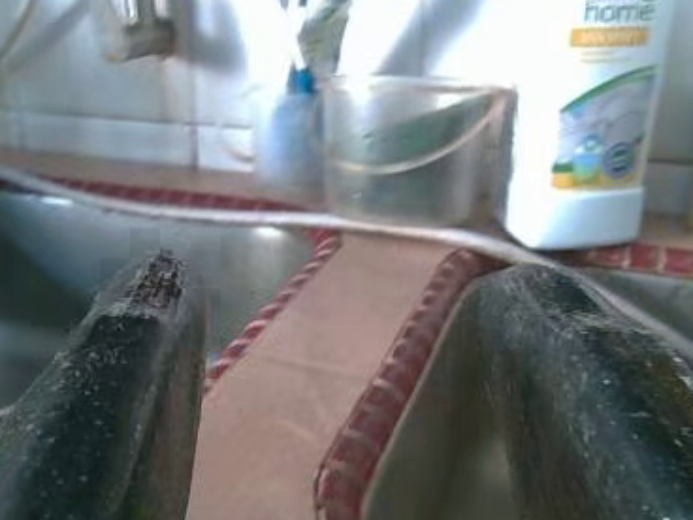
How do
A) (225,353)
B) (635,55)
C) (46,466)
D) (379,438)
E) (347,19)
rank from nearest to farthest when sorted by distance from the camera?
1. (46,466)
2. (379,438)
3. (225,353)
4. (635,55)
5. (347,19)

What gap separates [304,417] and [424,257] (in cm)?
18.0

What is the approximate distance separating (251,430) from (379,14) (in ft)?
1.166

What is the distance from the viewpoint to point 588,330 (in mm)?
77

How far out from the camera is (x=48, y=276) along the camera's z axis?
61.7 cm

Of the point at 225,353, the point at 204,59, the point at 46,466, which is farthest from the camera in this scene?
the point at 204,59

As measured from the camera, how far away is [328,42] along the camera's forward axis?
1.661 feet

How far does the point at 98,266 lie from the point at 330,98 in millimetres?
249

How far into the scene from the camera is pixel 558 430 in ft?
0.245

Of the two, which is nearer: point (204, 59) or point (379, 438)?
point (379, 438)

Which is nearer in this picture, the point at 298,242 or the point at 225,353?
the point at 225,353

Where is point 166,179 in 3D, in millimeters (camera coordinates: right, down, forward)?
(-148, -66, 606)

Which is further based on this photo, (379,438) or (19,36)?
(19,36)

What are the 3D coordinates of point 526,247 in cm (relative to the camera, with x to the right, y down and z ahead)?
(10.8, -0.8, 47.3)

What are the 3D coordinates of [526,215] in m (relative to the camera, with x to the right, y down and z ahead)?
(0.106, -0.027, 0.463)

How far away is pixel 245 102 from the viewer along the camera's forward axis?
1.989 feet

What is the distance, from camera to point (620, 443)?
6.5cm

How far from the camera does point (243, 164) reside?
0.625 metres

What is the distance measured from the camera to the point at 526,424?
3.30 inches

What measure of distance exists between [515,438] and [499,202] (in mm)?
410

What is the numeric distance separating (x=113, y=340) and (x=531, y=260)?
406mm

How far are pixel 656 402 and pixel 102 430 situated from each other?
0.047m

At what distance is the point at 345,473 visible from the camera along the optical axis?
27.4 centimetres
